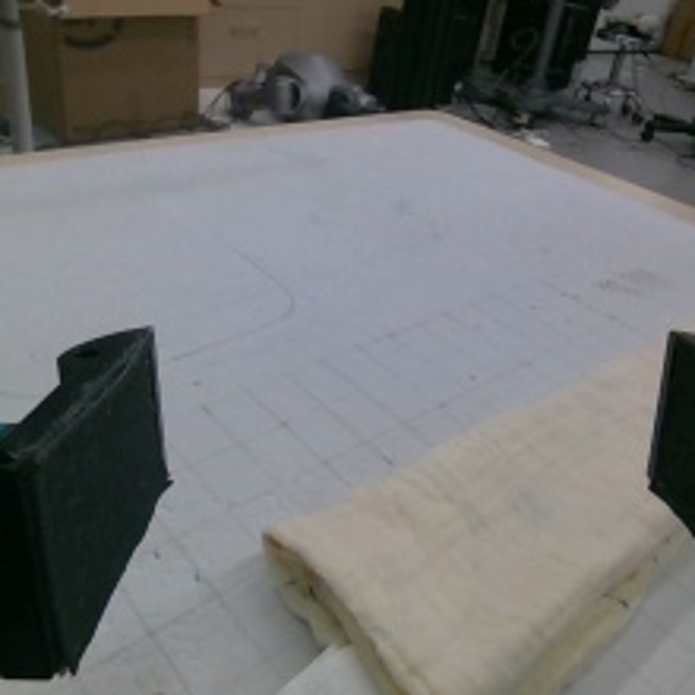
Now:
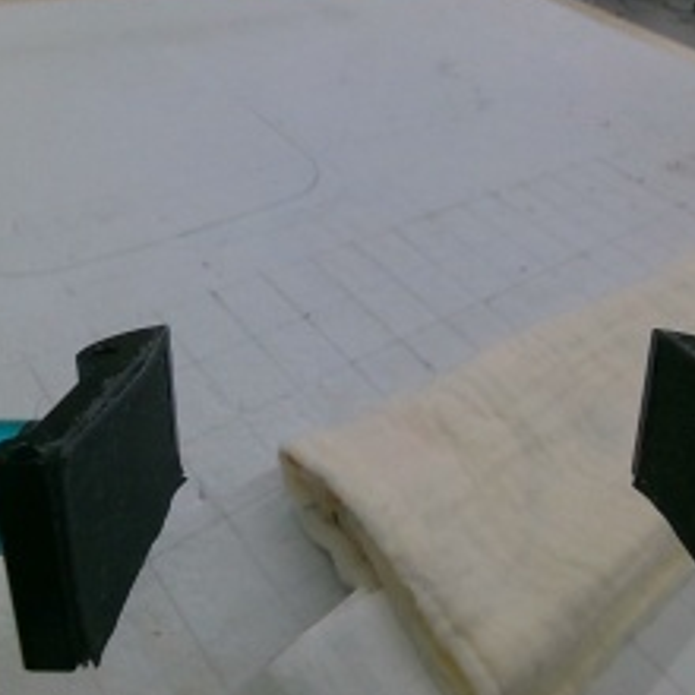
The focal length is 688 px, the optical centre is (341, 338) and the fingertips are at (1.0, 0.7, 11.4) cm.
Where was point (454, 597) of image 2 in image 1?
[409, 644]
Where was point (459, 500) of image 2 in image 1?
[415, 569]
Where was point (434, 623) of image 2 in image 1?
[392, 666]
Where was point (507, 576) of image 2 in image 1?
[455, 630]
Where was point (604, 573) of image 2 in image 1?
[537, 623]
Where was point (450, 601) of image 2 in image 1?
[405, 648]
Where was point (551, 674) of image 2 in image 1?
out of view
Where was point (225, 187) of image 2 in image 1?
[213, 317]
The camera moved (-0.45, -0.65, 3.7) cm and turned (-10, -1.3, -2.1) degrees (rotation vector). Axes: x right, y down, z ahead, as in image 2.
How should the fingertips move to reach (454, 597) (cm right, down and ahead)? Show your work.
In image 1: (409, 644)
Lens distortion: small
Corrected for the turn = (409, 644) rotated by (10, 1.3, 2.1) degrees = (412, 512)
Parallax in y = 512 - 597 = -85 px
Pixels from centre = 512 - 338 = 174 px
Depth = (focal length · move down - pixels from centre · move ahead) / parallax = (688 · (-0.65) - 174 · 3.7) / (-85) = (-447.2 - 643.8) / (-85) = -1091 / (-85) = 12.8 cm
Right of the camera = (x - centre x) · depth / focal length = (454 - 341) · 12.8 / 688 = 2.1 cm
Down from the camera = (y - centre y) · depth / focal length = (597 - 338) · 12.8 / 688 = 4.8 cm
Offset = (right, down, depth) - fingertips = (2.1, 4.8, 12.8) - (1.0, 0.7, 11.4) = (1.1, 4.1, 1.4) cm
Between the fingers? no
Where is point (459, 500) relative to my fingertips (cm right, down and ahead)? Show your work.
In image 1: (415, 569)
Lens distortion: small
Corrected for the turn = (415, 569) rotated by (10, 1.3, 2.1) degrees = (421, 445)
Parallax in y = 445 - 500 = -55 px
Pixels from centre = 445 - 338 = 107 px
Depth = (focal length · move down - pixels from centre · move ahead) / parallax = (688 · (-0.65) - 107 · 3.7) / (-55) = (-447.2 - 395.9) / (-55) = -843.1 / (-55) = 15.3 cm
Right of the camera = (x - centre x) · depth / focal length = (459 - 341) · 15.3 / 688 = 2.6 cm
Down from the camera = (y - centre y) · depth / focal length = (500 - 338) · 15.3 / 688 = 3.6 cm
Offset = (right, down, depth) - fingertips = (2.6, 3.6, 15.3) - (1.0, 0.7, 11.4) = (1.6, 2.9, 3.9) cm
Between the fingers? no
